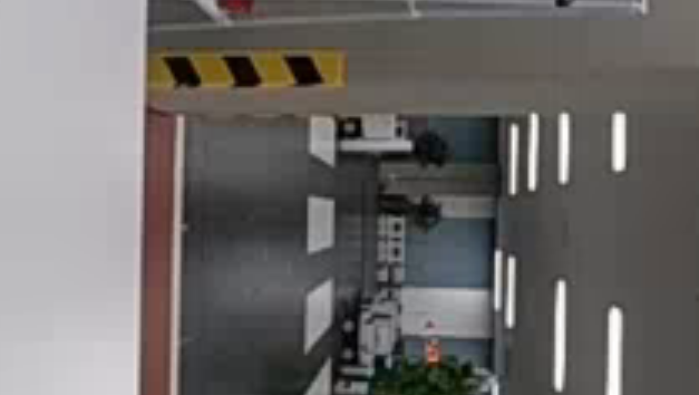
Which object has the greater depth, the spot at (683, 282) or the spot at (295, 169)?
Answer:
The spot at (295, 169), by depth.
How far away from the viewer does the spot at (15, 373) sit? Answer in cm. Roughly is fine.
Answer:
About 41 cm from the camera.
Distance of the spot at (593, 185) from the lens? Answer in cm. Roughly is fine.
Answer:
About 738 cm.
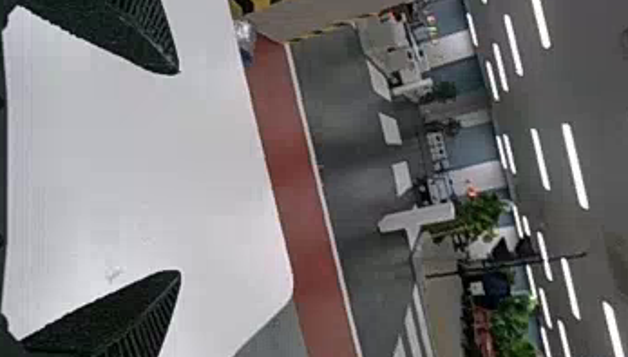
Which object has the greater depth, the spot at (473, 24) or the spot at (601, 169)?
Answer:
The spot at (473, 24), by depth.
How far away from the viewer does the spot at (460, 225) sit? Answer in cm. Roughly is fine.
Answer:
About 843 cm from the camera.
Distance of the spot at (509, 15) from the lens? Answer in cm. Roughly is fine.
Answer:
About 762 cm.
